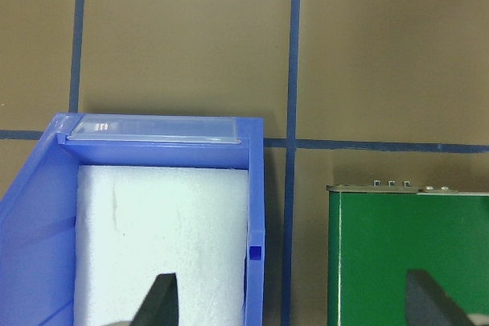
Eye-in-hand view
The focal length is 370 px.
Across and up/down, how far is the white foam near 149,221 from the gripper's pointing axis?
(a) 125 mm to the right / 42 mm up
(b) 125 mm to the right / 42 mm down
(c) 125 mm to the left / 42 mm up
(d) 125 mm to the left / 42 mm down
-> d
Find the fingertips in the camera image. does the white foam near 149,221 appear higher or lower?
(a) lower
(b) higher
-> b
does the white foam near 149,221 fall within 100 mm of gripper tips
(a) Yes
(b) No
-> b
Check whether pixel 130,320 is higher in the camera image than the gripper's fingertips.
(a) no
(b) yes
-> a
